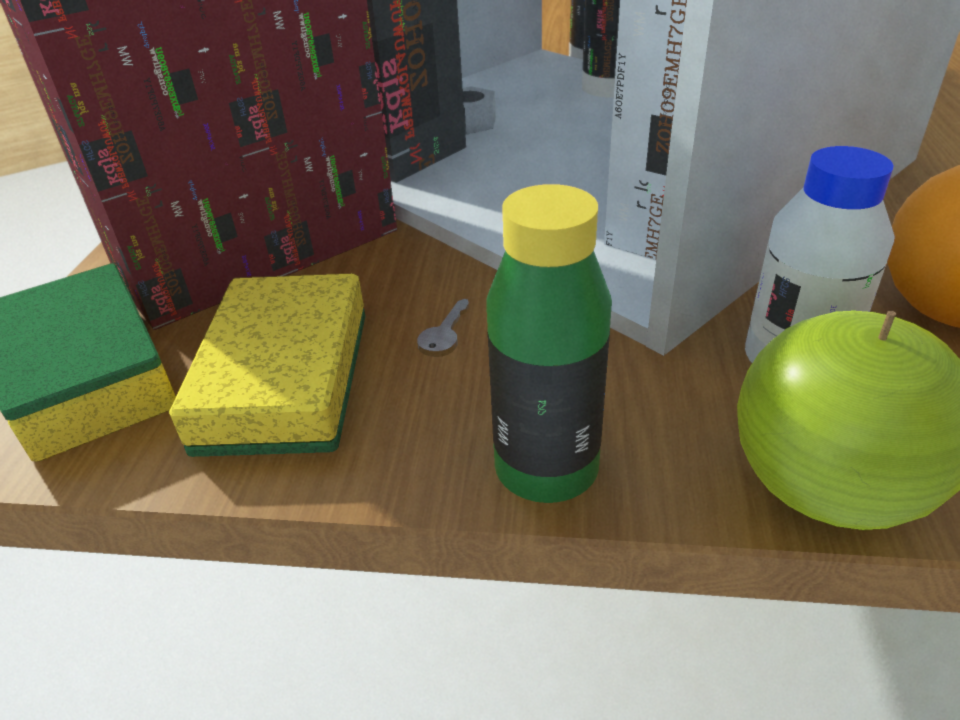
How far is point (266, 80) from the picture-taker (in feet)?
1.203

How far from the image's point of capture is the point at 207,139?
362mm

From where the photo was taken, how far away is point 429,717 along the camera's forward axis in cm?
103.7

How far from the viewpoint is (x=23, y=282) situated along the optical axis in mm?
1992

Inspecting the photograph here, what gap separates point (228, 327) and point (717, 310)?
241mm

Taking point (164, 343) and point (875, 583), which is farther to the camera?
point (164, 343)

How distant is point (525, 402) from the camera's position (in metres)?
0.259

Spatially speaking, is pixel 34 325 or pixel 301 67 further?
pixel 301 67

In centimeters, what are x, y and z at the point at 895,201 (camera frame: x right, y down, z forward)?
(25.9, -9.9, 46.3)

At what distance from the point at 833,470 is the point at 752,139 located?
0.515 ft

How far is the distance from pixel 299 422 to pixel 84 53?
180 millimetres

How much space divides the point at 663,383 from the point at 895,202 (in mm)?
238

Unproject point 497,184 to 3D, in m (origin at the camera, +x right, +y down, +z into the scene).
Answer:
(0.011, -0.114, 0.484)

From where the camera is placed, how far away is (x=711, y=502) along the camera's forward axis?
0.287m

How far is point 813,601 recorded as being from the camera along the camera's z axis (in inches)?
11.11

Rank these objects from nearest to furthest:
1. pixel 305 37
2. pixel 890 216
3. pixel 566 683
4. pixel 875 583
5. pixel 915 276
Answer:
pixel 875 583
pixel 915 276
pixel 305 37
pixel 890 216
pixel 566 683

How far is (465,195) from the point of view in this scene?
0.474 meters
